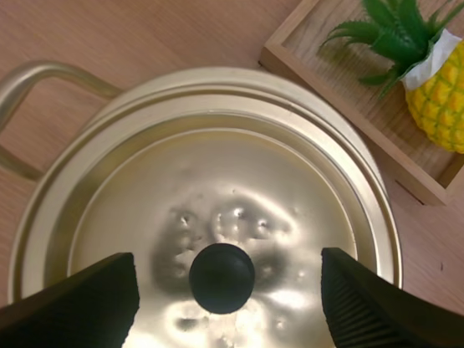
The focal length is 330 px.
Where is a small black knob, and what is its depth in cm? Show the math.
Location: (222, 273)
Edges: (221, 243), (221, 313)
Span in the image = 313 − 243 = 70 px
Actual span ≈ 2.8 cm
Distance = focal length × actual span ÷ span in the image = 330 × 2.8 ÷ 70 = 13.2 cm
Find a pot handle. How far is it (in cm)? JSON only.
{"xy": [14, 87], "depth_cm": 11.8}
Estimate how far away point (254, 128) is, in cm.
15.0
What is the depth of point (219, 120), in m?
0.15
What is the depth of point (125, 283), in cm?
11.1
